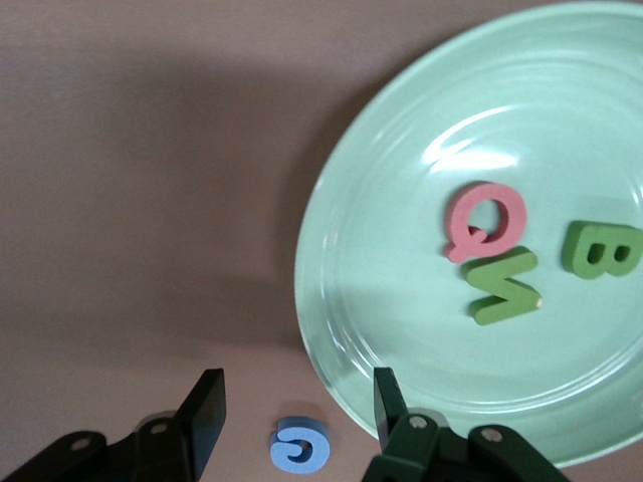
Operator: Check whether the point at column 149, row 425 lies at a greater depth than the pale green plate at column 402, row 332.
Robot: nope
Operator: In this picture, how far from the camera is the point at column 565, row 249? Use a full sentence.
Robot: Relative to the camera, the point at column 565, row 249 sits at a depth of 17.0 centimeters.
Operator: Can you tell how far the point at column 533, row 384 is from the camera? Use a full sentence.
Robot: Relative to the camera, the point at column 533, row 384 sits at a depth of 18.9 centimeters.
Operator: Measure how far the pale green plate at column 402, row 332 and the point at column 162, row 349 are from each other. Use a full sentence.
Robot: In the real scene, the pale green plate at column 402, row 332 and the point at column 162, row 349 are separated by 11.5 centimeters, point to point.
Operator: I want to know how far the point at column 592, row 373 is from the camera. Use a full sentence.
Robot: Relative to the camera, the point at column 592, row 373 sits at a depth of 18.6 centimeters.
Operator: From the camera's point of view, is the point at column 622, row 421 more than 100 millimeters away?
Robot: yep
